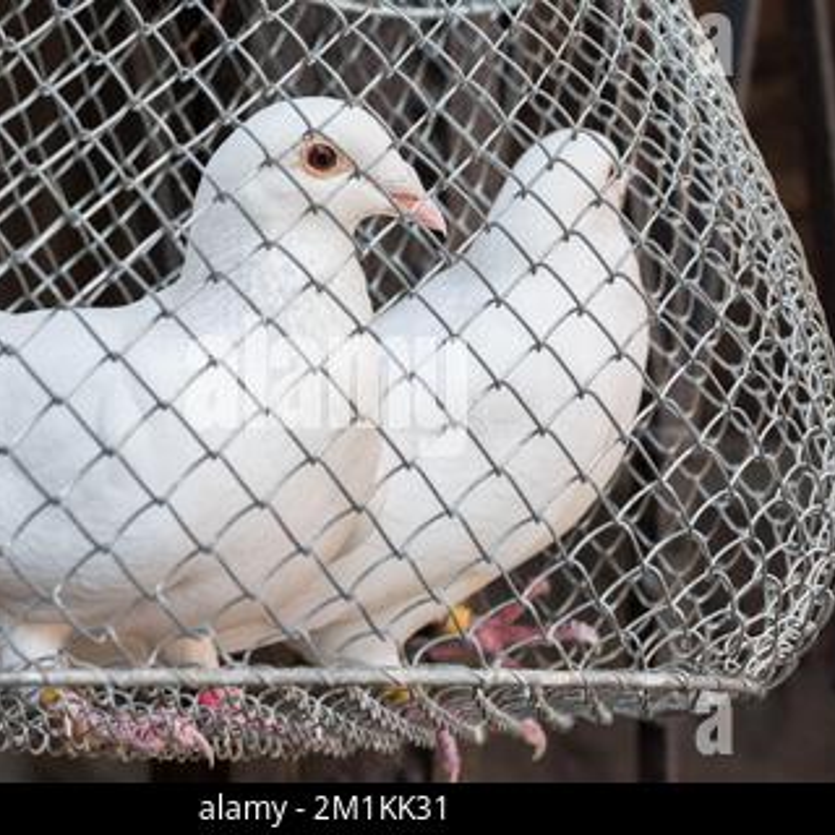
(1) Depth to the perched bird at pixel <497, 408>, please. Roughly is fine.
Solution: 107 cm
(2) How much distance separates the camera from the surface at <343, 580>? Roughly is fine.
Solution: 106 cm
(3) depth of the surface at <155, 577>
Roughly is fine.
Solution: 98 cm
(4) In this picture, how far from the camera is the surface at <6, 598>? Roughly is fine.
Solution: 101 cm
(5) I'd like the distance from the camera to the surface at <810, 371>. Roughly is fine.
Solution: 107 cm
